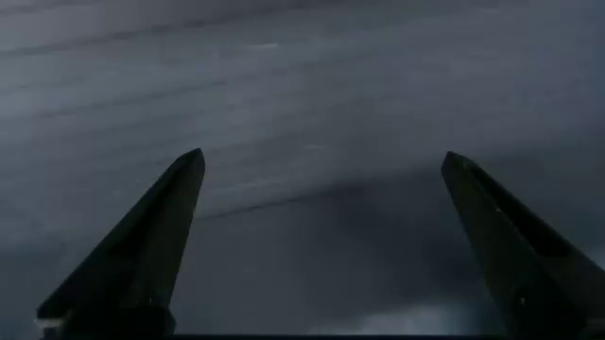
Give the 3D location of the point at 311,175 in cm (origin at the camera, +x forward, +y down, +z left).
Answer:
(37.2, 0.0, -1.3)

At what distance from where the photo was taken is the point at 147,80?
0.260 m

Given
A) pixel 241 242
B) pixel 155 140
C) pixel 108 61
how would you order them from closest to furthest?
pixel 108 61 → pixel 155 140 → pixel 241 242

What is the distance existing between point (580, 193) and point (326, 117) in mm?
304

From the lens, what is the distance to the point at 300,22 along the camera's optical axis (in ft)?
0.821

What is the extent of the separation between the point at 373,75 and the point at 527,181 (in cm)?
23.3

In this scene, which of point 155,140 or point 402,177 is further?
point 402,177

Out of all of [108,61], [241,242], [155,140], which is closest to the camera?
[108,61]

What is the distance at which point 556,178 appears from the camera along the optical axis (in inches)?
14.38

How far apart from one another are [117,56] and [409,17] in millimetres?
240

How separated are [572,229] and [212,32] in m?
0.403

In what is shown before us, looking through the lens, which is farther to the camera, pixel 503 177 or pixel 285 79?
pixel 503 177

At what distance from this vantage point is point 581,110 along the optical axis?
1.207ft

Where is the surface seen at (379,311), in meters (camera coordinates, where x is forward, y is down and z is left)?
(0.315, 0.138, -0.080)

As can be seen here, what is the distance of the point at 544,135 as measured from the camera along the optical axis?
382mm

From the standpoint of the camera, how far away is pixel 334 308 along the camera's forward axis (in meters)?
0.321

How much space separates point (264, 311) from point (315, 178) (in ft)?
0.518

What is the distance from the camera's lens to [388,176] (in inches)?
15.49

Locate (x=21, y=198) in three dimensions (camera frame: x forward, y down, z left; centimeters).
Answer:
(32.5, 2.4, 29.2)

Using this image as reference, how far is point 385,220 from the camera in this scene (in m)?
0.375

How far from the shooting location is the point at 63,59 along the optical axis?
9.34 inches

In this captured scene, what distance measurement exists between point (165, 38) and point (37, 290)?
337 millimetres

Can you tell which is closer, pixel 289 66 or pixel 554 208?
pixel 289 66
